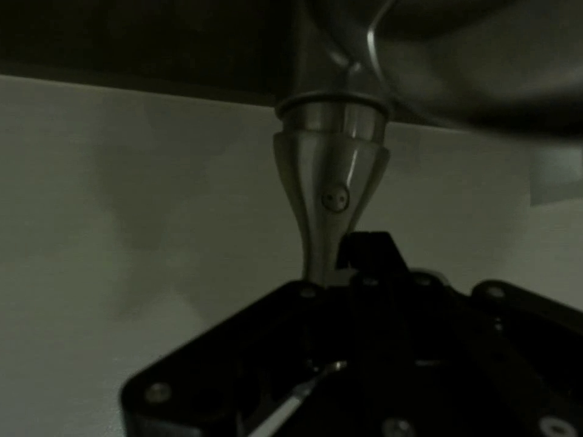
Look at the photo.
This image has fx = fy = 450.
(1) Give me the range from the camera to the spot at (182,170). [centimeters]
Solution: 27.9
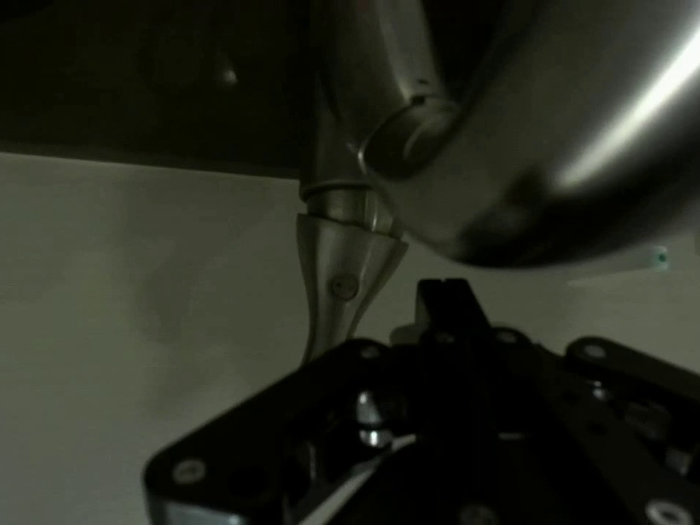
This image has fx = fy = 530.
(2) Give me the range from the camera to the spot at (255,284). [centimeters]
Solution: 32.2
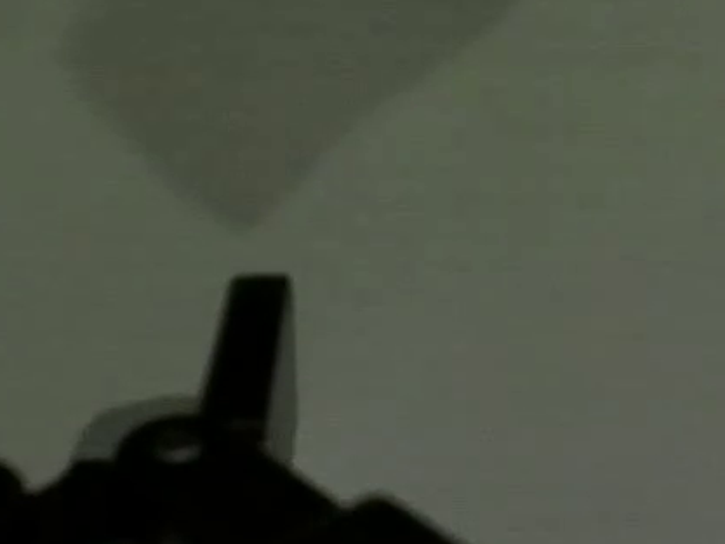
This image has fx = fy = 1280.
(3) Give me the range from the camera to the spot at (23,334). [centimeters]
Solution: 37.0
